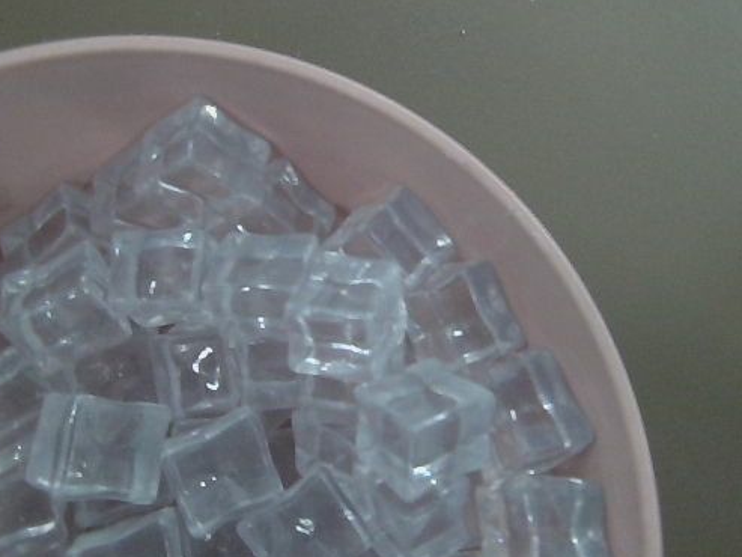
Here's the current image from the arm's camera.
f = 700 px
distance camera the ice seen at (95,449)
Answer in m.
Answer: The ice seen at (95,449) lies at roughly 0.16 meters from the camera.
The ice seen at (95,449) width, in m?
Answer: In reality, the ice seen at (95,449) is 0.03 meters wide.
